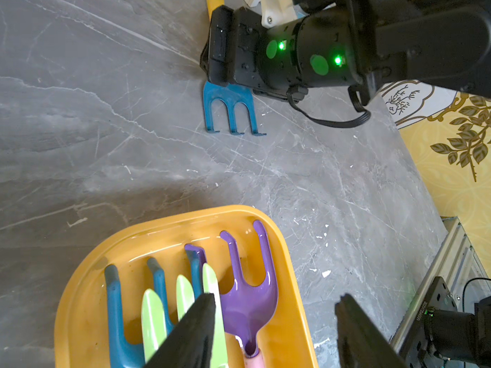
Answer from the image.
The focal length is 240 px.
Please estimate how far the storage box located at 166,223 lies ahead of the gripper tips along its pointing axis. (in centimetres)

7.8 centimetres

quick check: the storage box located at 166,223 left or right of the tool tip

left

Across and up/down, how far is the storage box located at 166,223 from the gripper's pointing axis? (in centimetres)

7.7 centimetres to the left, 2.2 centimetres down

